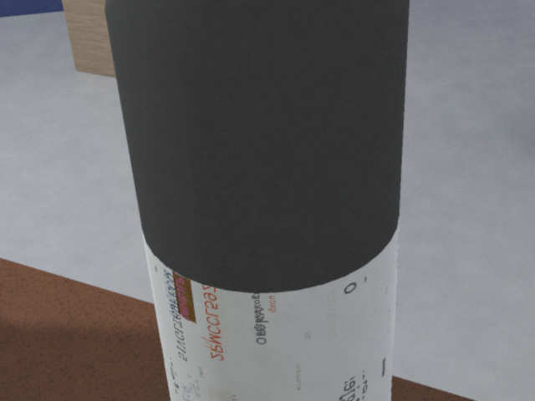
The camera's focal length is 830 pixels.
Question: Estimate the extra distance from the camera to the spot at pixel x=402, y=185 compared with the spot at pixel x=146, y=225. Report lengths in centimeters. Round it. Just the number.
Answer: 144

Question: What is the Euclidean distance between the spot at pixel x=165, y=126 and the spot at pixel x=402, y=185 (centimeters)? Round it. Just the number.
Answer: 150

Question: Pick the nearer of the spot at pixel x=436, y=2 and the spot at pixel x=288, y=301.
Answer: spot at pixel x=288, y=301

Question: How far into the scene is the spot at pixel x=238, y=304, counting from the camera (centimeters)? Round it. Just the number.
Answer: 25

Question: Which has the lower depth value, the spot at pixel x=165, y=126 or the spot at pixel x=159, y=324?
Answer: spot at pixel x=165, y=126

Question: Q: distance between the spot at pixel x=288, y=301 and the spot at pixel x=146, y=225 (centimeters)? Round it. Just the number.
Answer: 5

